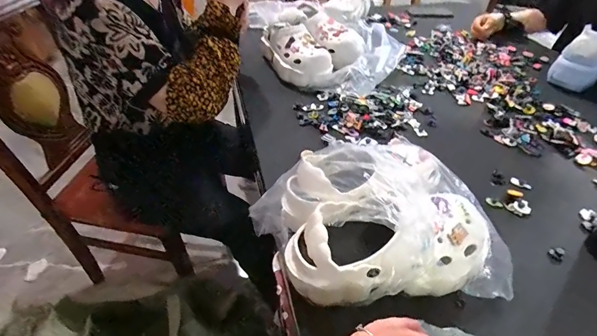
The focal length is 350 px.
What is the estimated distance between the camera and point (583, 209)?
573 millimetres

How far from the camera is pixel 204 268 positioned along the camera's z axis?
121.0 cm

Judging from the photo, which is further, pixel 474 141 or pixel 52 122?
pixel 52 122

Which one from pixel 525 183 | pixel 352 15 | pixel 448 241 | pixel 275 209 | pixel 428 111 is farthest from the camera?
pixel 352 15

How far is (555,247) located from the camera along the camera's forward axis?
517 mm

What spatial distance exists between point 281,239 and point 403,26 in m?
0.96

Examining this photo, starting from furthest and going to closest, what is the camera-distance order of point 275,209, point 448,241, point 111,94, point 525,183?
point 111,94 > point 525,183 > point 275,209 > point 448,241

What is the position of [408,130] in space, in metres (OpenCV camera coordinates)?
(0.232, -0.080, 0.734)

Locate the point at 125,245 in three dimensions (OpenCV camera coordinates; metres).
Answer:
(-0.556, 0.247, 1.117)

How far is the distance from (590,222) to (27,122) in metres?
1.15

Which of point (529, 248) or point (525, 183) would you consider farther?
point (525, 183)

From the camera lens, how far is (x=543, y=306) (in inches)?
17.35

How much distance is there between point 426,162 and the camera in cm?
54.0

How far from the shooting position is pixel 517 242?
0.52m

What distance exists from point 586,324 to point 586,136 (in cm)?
46.3

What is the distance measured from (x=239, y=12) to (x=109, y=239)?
0.81 meters

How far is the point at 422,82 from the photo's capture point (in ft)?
2.89

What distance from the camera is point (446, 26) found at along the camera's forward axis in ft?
3.78

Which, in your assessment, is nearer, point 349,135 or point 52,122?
point 349,135

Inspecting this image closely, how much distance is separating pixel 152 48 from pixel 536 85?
3.066ft

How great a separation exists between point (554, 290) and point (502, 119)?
0.42 meters

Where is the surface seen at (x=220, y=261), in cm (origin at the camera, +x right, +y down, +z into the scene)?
(-28.8, 34.7, 129.2)

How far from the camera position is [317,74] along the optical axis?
0.82m
